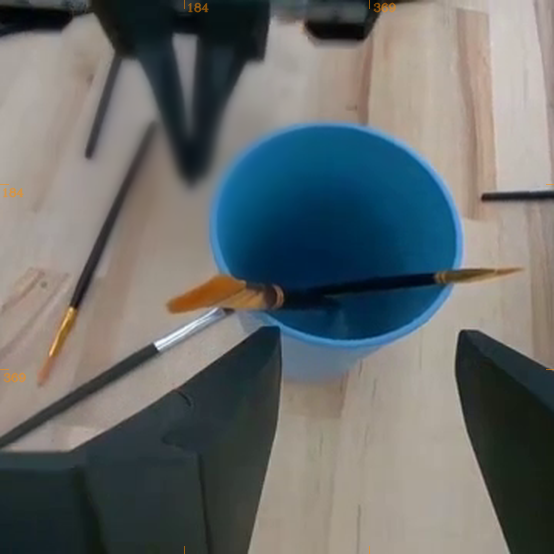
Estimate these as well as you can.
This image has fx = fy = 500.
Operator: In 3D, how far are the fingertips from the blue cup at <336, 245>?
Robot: 13.3 cm
